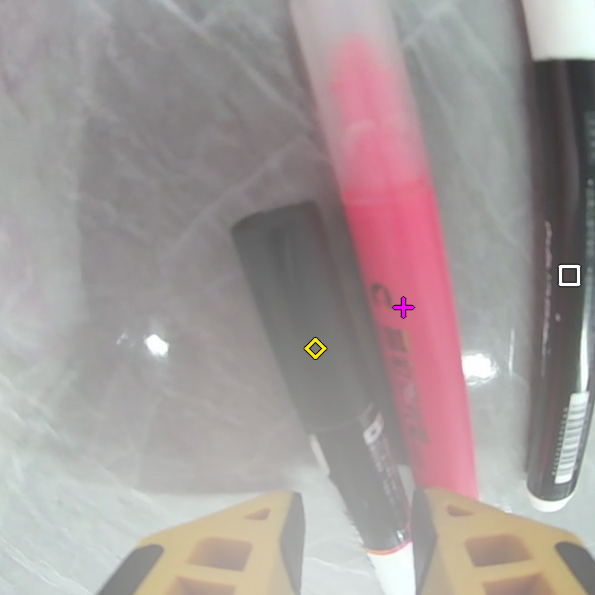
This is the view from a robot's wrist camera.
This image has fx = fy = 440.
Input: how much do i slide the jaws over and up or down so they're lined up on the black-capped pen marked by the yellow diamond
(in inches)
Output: 0.4 to the left / 1.7 up
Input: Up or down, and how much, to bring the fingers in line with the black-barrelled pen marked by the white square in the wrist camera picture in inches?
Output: 2.0 up
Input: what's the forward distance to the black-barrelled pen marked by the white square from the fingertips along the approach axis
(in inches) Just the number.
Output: 0.5
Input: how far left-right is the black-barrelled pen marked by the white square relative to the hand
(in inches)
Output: 1.5 to the right
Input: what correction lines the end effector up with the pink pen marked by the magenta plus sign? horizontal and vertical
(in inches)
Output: 0.2 to the right / 2.0 up
